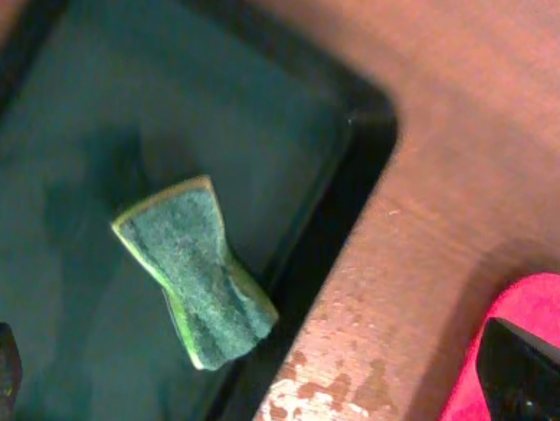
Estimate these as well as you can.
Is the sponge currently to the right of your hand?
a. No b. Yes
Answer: a
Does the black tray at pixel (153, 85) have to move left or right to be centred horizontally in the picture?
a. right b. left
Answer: a
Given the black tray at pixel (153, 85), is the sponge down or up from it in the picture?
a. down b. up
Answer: a
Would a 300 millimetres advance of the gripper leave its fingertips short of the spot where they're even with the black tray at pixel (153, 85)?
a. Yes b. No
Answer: b
